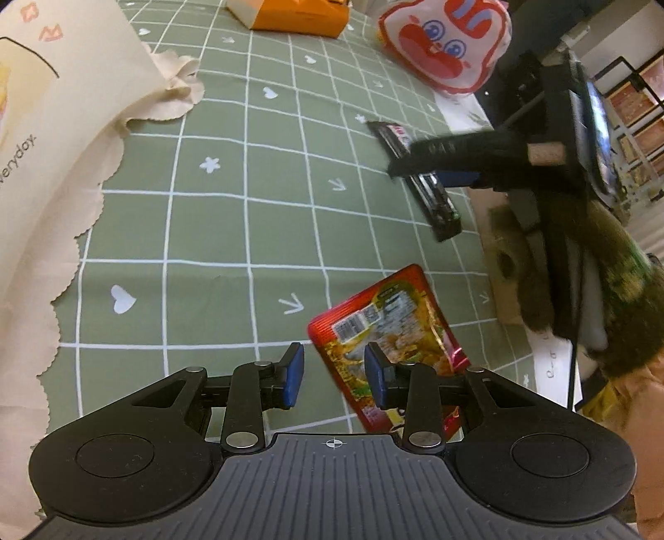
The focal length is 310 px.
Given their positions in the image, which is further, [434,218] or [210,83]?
[434,218]

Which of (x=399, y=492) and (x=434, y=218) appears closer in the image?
(x=399, y=492)

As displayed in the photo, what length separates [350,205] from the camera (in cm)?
24.0

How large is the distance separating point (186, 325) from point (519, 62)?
268.0 cm

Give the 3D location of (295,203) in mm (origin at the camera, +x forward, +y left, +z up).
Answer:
(216, 26, 51)

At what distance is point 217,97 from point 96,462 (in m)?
0.262

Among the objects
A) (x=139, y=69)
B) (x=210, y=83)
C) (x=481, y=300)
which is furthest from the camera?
(x=481, y=300)

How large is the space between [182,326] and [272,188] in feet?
0.370

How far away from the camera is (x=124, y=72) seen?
138 millimetres

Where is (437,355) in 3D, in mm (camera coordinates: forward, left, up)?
(201, -72, -55)

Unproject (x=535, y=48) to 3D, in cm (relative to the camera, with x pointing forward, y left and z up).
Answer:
(158.1, -162.1, 181.4)

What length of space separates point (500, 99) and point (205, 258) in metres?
2.411

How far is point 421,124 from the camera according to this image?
0.359 metres

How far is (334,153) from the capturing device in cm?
25.5

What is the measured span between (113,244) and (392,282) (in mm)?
180

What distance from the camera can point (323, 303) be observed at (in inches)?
7.70

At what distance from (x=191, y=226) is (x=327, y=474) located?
0.532 ft

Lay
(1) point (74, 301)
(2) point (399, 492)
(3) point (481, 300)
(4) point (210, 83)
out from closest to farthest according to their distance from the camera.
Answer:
(2) point (399, 492), (1) point (74, 301), (4) point (210, 83), (3) point (481, 300)

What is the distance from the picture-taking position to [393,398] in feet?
0.324

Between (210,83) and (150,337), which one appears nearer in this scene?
(150,337)

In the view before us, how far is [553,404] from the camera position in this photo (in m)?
0.063

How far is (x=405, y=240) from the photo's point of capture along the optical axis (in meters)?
0.255

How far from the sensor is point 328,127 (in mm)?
266
